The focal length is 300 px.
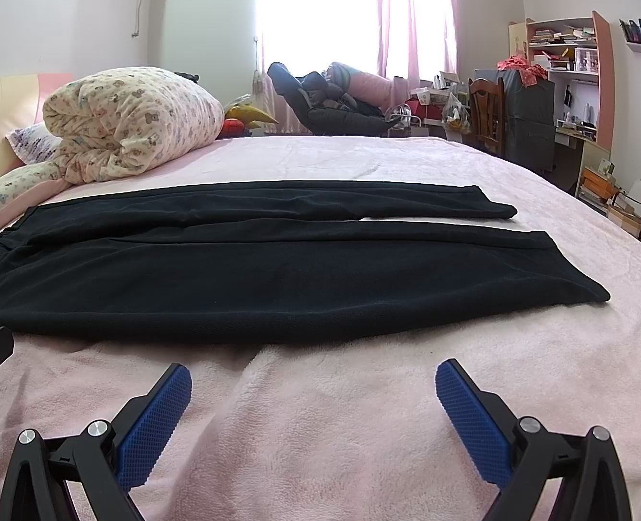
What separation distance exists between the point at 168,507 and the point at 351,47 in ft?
8.469

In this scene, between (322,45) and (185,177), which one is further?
(322,45)

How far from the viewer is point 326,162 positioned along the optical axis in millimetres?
659

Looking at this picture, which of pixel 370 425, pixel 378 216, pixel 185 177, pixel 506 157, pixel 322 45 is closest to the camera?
pixel 370 425

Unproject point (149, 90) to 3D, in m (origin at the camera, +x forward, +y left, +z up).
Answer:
(0.617, 0.465, 0.479)

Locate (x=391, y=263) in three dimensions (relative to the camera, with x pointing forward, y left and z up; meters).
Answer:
(0.232, -0.057, -0.002)

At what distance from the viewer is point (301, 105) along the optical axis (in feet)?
5.162

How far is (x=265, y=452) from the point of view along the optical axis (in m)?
0.099

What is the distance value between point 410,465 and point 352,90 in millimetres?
1819

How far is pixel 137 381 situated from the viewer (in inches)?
4.84

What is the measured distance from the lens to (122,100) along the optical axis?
571mm

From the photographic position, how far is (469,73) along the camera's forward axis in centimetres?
201.9

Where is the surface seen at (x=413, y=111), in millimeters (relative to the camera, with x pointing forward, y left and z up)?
(1936, -697, 1126)

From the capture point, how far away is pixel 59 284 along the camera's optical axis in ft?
0.640

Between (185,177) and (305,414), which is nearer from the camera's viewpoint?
(305,414)

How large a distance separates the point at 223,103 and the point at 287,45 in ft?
2.331

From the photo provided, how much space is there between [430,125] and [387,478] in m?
2.293

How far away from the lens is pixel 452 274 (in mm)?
219

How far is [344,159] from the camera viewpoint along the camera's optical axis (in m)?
0.705

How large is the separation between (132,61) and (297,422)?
8.762ft

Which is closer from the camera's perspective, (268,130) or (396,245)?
(396,245)

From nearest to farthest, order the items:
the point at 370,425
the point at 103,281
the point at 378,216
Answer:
the point at 370,425 → the point at 103,281 → the point at 378,216

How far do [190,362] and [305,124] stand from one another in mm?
1825
